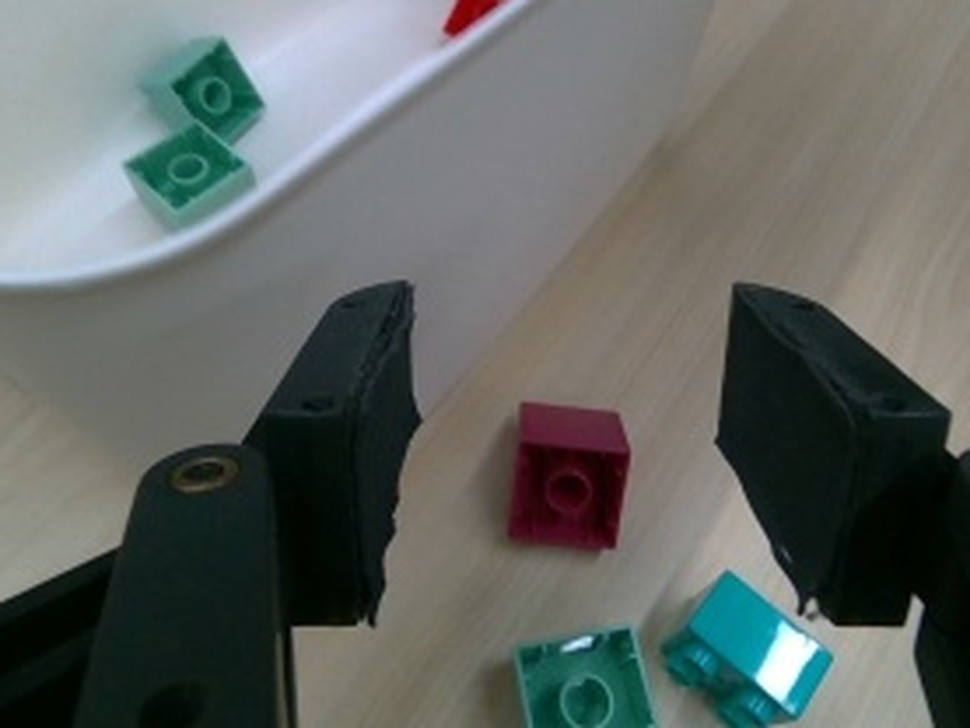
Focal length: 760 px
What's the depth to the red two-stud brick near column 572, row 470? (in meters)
roughly 0.214 meters
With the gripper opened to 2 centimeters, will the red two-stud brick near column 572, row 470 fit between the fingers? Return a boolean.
false
